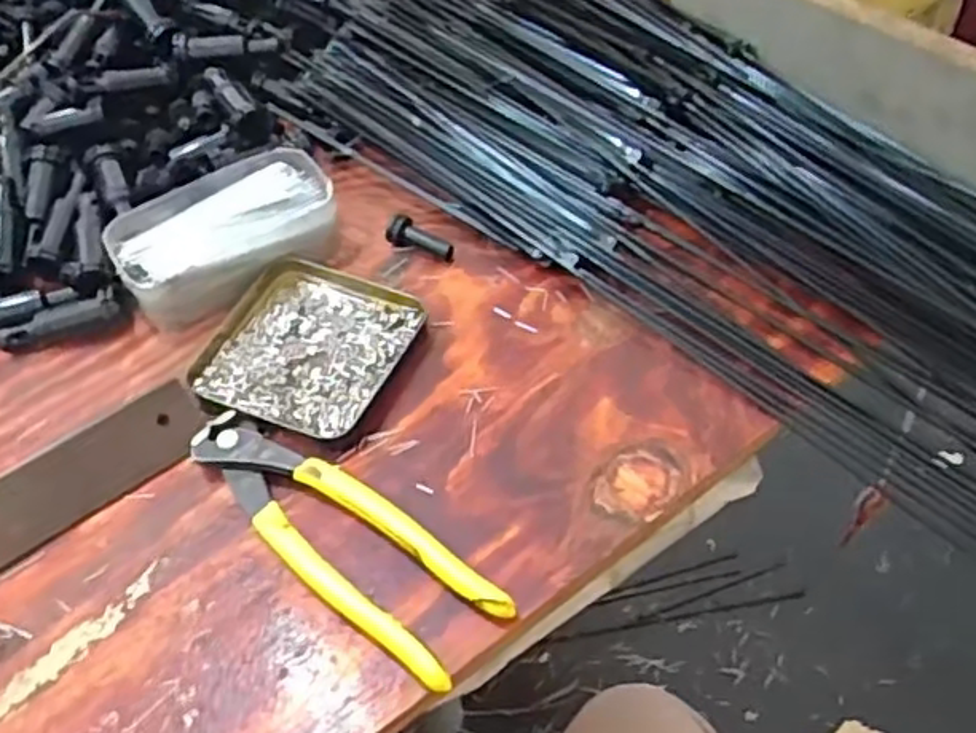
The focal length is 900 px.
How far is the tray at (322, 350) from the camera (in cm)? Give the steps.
Edge pixels: (188, 382), (426, 314)
Actual size across the view ≈ 12.7 cm
Size in the image = sqrt((426 - 188)^2 + (382 - 314)^2) = 248 px
Distance from the camera = focal length * actual size / size in the image = 900 * 12.7 / 248 = 46.1 cm
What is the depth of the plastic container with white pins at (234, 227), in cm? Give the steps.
Edge pixels: (123, 285), (331, 181)
Actual size across the view ≈ 12.8 cm
Size in the image = sqrt((331 - 123)^2 + (285 - 181)^2) = 233 px
Distance from the camera = focal length * actual size / size in the image = 900 * 12.8 / 233 = 49.4 cm
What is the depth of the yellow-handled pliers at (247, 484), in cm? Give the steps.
Edge pixels: (192, 455), (444, 668)
Actual size across the view ≈ 14.3 cm
Size in the image = sqrt((444 - 192)^2 + (668 - 455)^2) = 330 px
Distance from the camera = focal length * actual size / size in the image = 900 * 14.3 / 330 = 39.0 cm
